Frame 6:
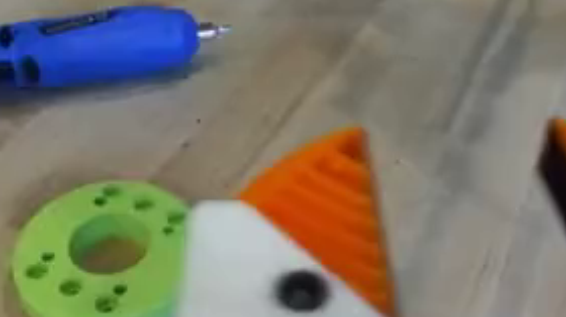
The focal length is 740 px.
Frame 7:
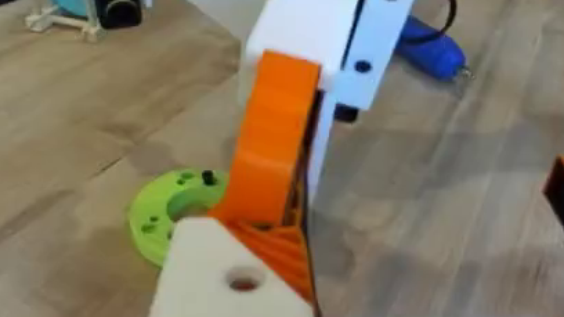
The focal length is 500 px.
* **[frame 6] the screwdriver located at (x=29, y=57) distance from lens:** 0.436 m
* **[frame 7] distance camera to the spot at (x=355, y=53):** 0.216 m
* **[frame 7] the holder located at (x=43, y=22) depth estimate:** 0.588 m
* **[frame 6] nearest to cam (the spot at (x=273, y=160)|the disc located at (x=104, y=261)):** the disc located at (x=104, y=261)
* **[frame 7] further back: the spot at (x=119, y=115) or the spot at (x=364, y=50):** the spot at (x=119, y=115)
